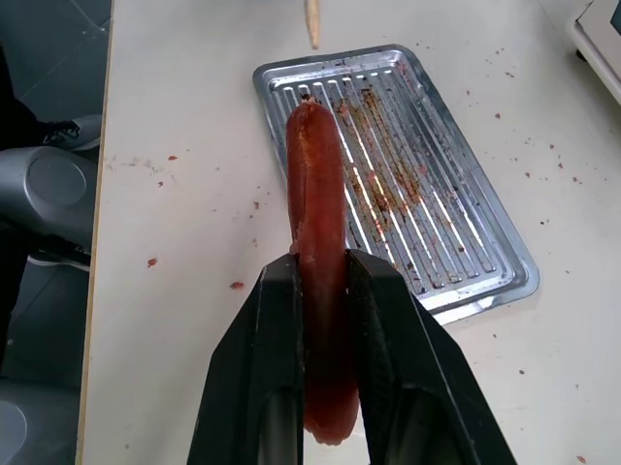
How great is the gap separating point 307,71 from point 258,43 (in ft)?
0.17

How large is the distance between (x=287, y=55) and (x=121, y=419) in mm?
282

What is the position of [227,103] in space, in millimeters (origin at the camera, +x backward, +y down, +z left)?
(-291, -97, 59)

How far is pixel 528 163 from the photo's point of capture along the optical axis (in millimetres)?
288

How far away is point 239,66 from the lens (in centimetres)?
30.7

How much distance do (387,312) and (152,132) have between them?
0.847 feet

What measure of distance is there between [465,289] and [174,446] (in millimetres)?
190

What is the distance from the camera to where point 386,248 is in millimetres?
250

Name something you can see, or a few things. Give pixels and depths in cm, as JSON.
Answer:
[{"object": "sausage", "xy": [319, 291], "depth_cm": 8.7}]

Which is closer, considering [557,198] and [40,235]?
[557,198]

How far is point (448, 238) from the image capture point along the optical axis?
0.834ft

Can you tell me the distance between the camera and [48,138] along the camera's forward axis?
1.04 meters

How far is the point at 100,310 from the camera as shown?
0.739ft

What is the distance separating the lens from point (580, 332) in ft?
0.77

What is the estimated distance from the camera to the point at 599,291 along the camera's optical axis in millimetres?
247

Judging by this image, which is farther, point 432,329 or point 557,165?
point 557,165

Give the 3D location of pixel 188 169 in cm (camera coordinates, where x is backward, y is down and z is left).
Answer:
(-26.7, -4.3, 8.0)

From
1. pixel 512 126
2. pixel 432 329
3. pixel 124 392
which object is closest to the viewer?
pixel 432 329
